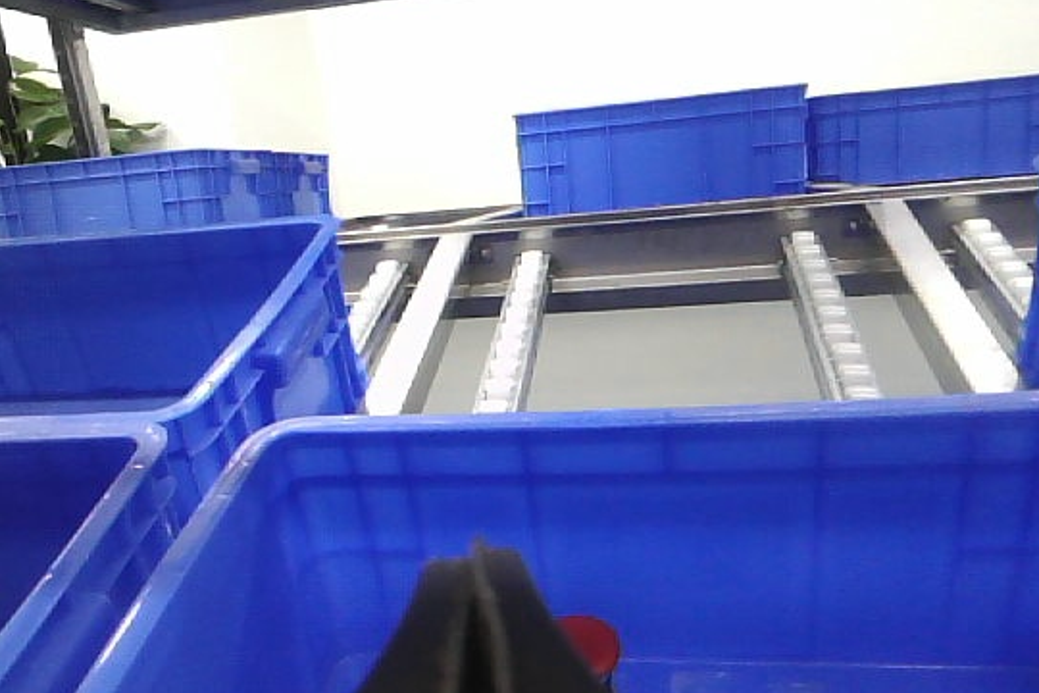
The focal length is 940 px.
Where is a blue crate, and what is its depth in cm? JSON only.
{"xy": [714, 147], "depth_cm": 134.9}
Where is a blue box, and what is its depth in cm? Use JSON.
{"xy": [149, 191], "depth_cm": 154.9}
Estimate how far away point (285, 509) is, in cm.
49.1
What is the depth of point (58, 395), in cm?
89.2
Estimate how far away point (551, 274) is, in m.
1.096
